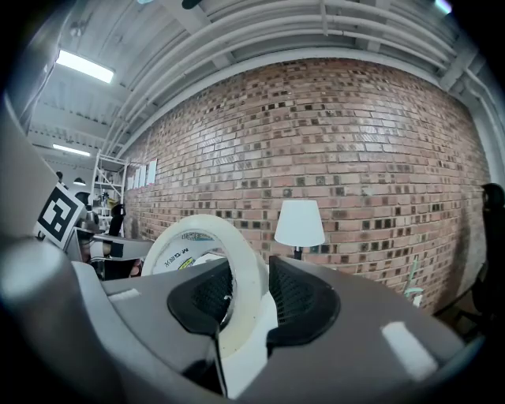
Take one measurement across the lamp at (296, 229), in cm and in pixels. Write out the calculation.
True size ≈ 17.6 cm
Edges: (276, 229), (322, 229)
Size in the image = 322 − 276 = 46 px
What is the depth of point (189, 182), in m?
0.879
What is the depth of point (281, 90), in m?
0.672
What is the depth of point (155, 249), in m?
0.092
